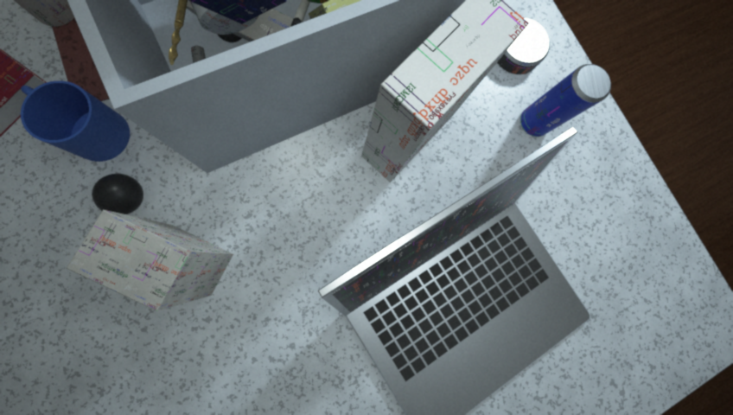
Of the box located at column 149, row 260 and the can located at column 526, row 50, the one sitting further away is the can.
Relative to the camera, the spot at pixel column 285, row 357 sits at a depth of 48.2 centimetres.
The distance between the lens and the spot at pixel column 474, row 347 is 49.7 centimetres.
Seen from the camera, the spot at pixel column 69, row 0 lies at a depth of 30.2 centimetres.
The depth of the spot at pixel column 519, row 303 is 51.3 centimetres.
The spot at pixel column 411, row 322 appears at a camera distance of 49.3 centimetres.
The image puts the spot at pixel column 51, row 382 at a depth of 45.0 centimetres.
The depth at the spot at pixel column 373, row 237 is 51.9 centimetres.
